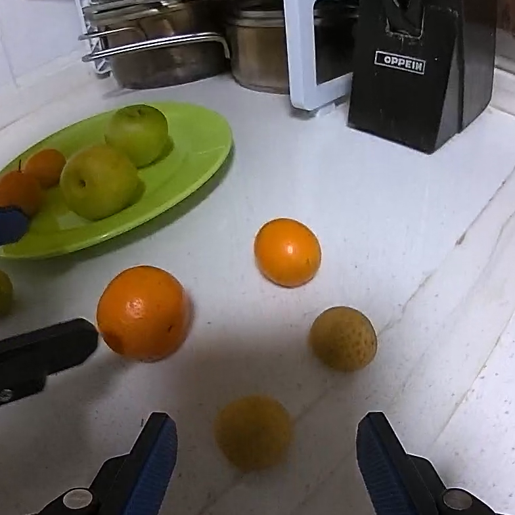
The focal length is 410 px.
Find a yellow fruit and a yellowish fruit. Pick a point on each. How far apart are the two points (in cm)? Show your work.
Yellow fruit: pixel (343, 337), depth ≈ 15.9 cm
Yellowish fruit: pixel (255, 427), depth ≈ 13.7 cm
Offset across the image ≈ 4.5 cm
Depth offset = 15.9 - 13.7 = 2.2 cm
Straight-line distance = √(offset across the image² + depth offset²) = √(4.5² + 2.2²) = 5.0 cm
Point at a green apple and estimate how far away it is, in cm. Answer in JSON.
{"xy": [98, 178], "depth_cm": 21.9}
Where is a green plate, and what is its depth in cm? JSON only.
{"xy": [200, 133], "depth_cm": 30.1}
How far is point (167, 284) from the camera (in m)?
0.166
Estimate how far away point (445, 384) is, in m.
0.162
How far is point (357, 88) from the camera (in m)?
0.289
